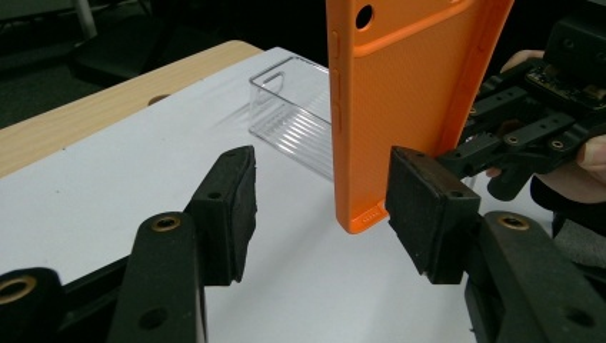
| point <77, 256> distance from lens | 25.3 cm |
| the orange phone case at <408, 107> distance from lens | 13.0 cm |
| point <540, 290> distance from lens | 5.2 cm |
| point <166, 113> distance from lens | 39.3 cm |
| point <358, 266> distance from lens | 29.4 cm |
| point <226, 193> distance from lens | 7.7 cm |
